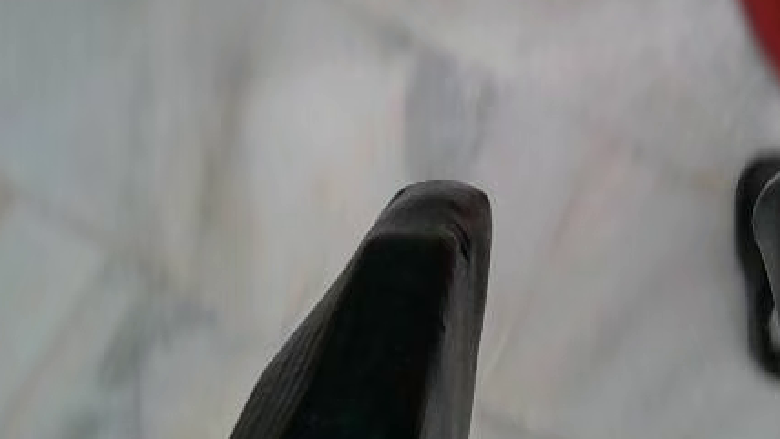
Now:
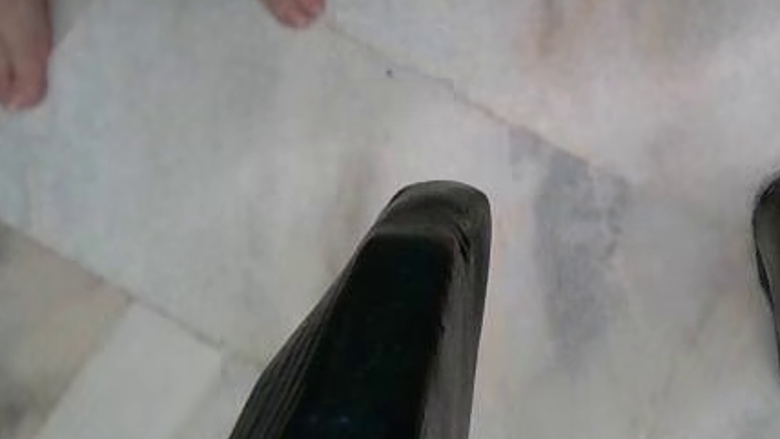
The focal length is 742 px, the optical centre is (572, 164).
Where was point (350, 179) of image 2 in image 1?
[226, 75]
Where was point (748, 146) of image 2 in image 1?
[612, 44]
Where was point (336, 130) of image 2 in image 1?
[211, 25]
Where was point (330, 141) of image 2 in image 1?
[206, 36]
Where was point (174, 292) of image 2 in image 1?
[56, 186]
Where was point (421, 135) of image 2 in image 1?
[295, 31]
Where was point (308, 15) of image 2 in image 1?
out of view
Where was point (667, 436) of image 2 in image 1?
[532, 328]
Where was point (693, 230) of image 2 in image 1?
[558, 127]
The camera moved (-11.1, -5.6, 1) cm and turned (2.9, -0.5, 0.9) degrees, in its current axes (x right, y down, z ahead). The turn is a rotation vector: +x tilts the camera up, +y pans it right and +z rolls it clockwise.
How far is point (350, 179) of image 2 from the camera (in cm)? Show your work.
Match in image 1: (226, 75)
Lens distortion: small
Without the rotation = (226, 75) rotated by (-2.9, 0.5, -0.9) degrees = (234, 119)
Shift in x = 234 - 350 = -116 px
Pixels from centre = 234 - 572 = -338 px
Depth = (focal length * move right - pixels from centre * move ahead) / shift = (742 * (-11.1) - (-338) * 1) / (-116) = (-8236.2 - (-338)) / (-116) = -7898.2 / (-116) = 68.1 cm
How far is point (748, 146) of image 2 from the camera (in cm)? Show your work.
Match in image 1: (612, 44)
Lens distortion: small
Without the rotation = (612, 44) rotated by (-2.9, 0.5, -0.9) degrees = (617, 82)
Shift in x = 617 - 748 = -131 px
Pixels from centre = 617 - 572 = 45 px
Depth = (focal length * move right - pixels from centre * move ahead) / shift = (742 * (-11.1) - 45 * 1) / (-131) = (-8236.2 - 45) / (-131) = -8281.2 / (-131) = 63.2 cm
